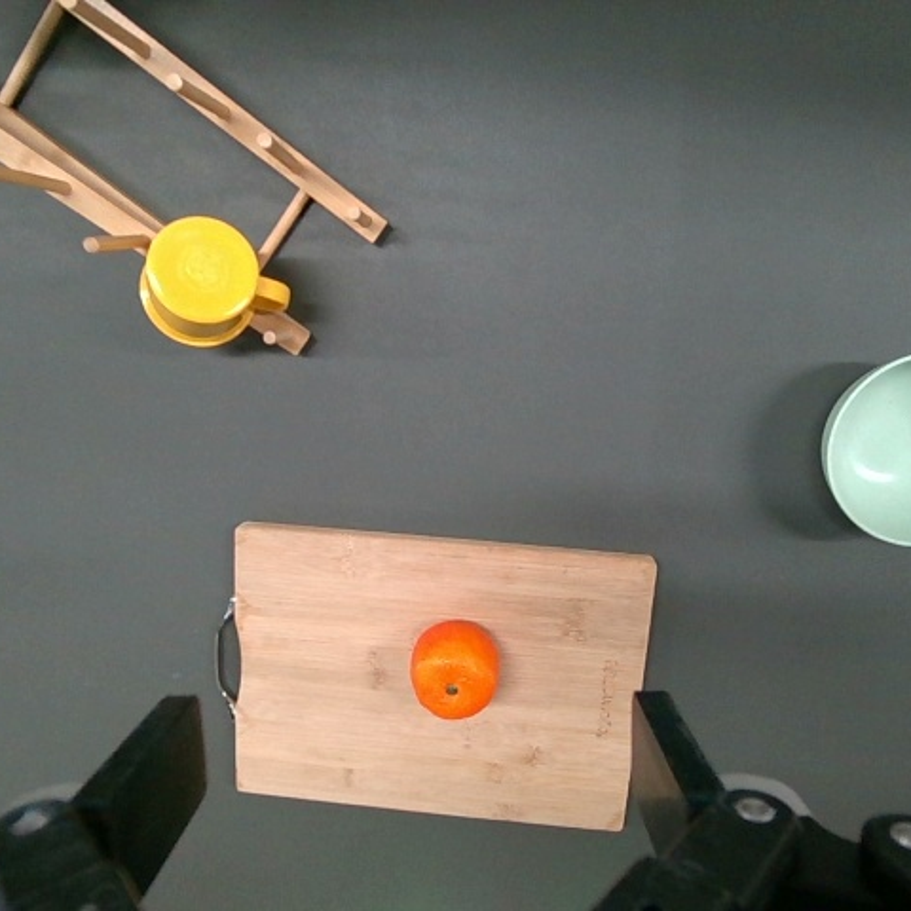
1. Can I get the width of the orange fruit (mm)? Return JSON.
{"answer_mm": 64}
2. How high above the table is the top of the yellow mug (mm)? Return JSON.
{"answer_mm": 116}
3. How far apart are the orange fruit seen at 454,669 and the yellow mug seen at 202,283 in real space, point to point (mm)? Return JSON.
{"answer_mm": 312}
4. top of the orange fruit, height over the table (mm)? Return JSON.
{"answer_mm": 69}
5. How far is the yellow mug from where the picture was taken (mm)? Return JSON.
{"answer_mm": 452}
